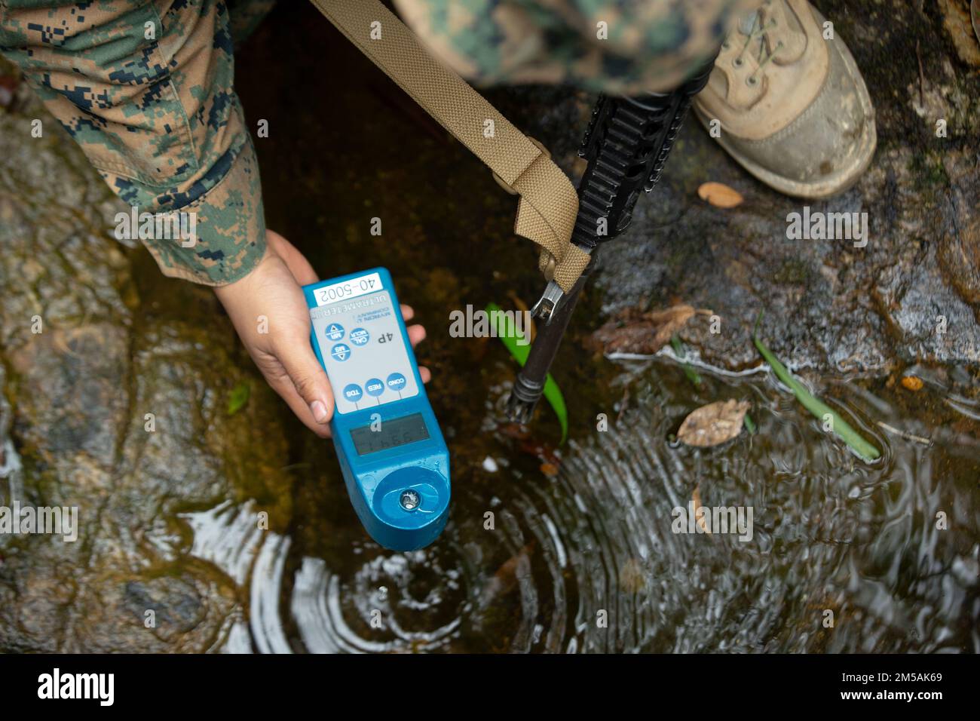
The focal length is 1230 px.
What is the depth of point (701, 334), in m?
1.036
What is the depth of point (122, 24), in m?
0.796
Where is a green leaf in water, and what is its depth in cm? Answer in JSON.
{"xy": [522, 359], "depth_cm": 101.6}
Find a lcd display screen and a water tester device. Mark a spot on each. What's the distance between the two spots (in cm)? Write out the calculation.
Lcd display screen: at (389, 434), depth ≈ 86.8 cm
Water tester device: at (379, 409), depth ≈ 88.0 cm
Gap in the image plane ≈ 1.9 cm
Depth gap = 88.0 - 86.8 = 1.2 cm
Total distance = sqrt(gap in the image plane^2 + depth gap^2) = sqrt(1.9^2 + 1.2^2) = 2.2 cm
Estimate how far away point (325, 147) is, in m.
1.095
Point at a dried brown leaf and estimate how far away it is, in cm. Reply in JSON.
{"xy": [644, 329], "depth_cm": 104.0}
